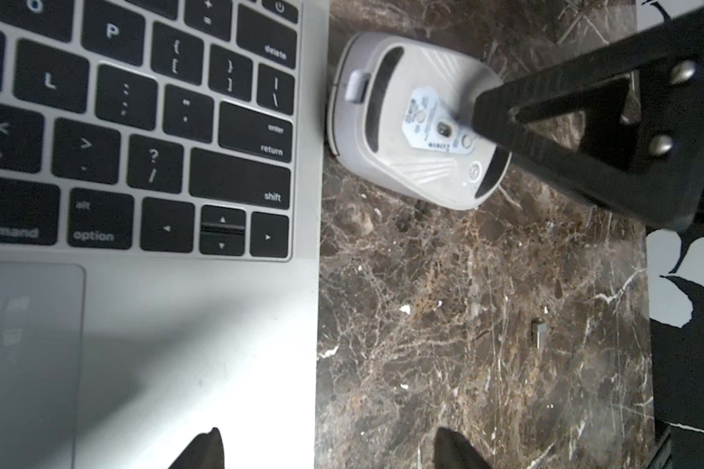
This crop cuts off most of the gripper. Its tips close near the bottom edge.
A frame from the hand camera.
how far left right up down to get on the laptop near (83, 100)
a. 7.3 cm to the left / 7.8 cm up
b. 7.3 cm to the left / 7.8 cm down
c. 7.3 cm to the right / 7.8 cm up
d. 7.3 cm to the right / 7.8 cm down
a
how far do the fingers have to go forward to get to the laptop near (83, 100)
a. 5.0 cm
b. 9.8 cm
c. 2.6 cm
a
